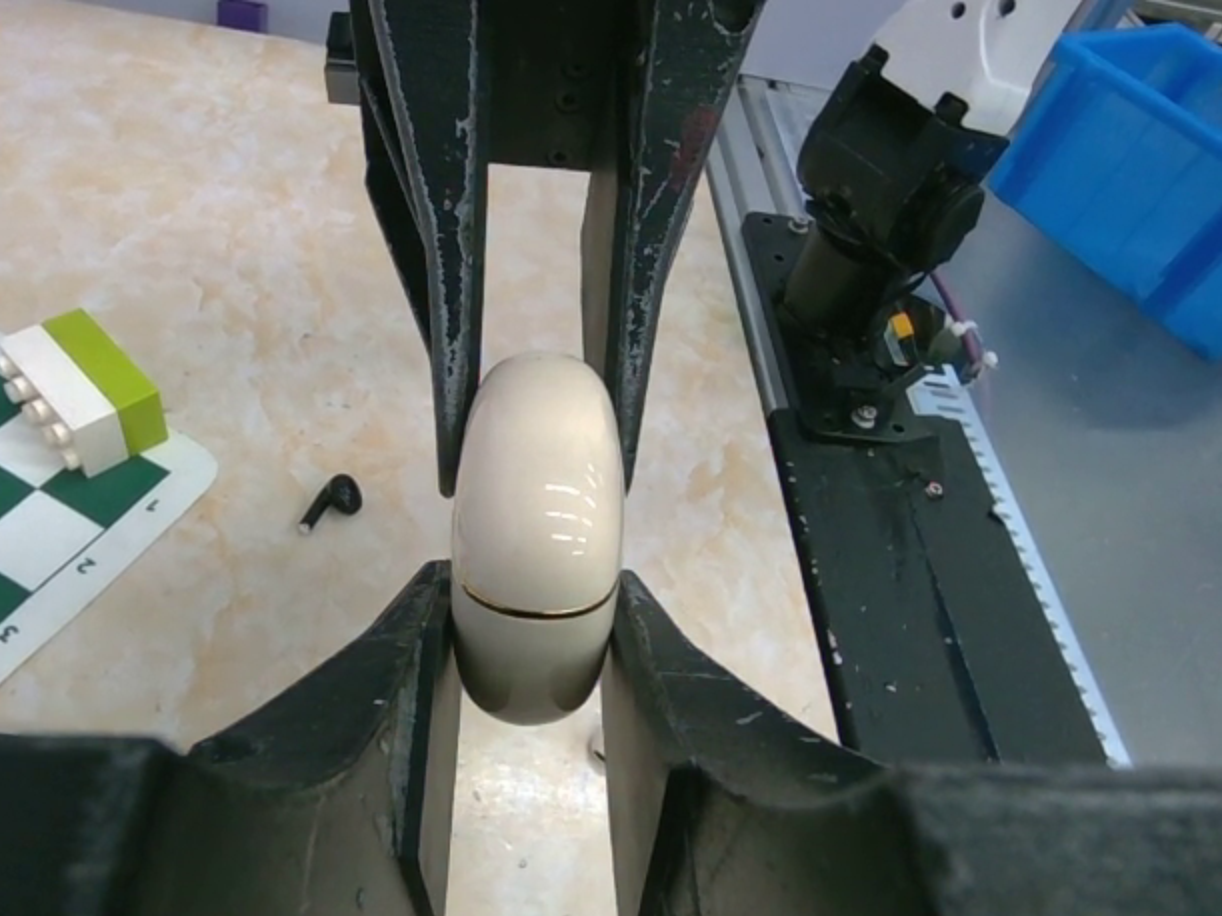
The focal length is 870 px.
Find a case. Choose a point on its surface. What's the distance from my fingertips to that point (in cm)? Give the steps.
Where the fingertips would meet: at (527, 592), depth: about 14.9 cm
Case: at (533, 541), depth: about 10.5 cm
Forward = object depth - fingertip depth = 10.5 - 14.9 = -4.4 cm
Right of the fingertips: about 0.1 cm
Down from the fingertips: about -1.2 cm
Total distance = sqrt(forward^2 + right^2 + down^2) = sqrt((-4.4)^2 + 0.1^2 + (-1.2)^2) = 4.6 cm
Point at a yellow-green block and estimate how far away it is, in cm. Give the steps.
Position in the image: (119, 379)
Edge pixels: (69, 313), (158, 443)
Size in pixels = sqrt((158 - 69)^2 + (443 - 313)^2) = 158 px
True size: about 7.1 cm
Depth = focal length * true size / size in pixels = 870 * 7.1 / 158 = 39.1 cm
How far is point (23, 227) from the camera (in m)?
0.461
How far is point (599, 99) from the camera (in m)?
0.168
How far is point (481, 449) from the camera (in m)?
0.113
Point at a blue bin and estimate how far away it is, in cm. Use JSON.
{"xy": [1207, 181], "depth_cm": 54.0}
